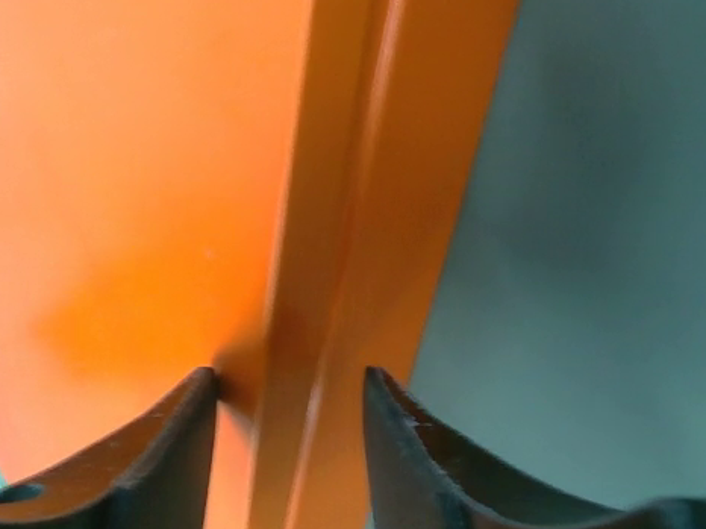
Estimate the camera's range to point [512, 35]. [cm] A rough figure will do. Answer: around 16 cm
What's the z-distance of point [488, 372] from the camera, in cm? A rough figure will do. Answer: around 18 cm
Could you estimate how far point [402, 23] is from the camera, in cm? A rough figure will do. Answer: around 12 cm
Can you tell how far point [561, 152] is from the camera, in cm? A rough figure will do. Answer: around 15 cm
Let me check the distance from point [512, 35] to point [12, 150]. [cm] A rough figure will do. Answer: around 15 cm
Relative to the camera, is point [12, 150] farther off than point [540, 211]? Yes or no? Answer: yes
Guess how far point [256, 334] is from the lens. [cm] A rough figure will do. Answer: around 13 cm
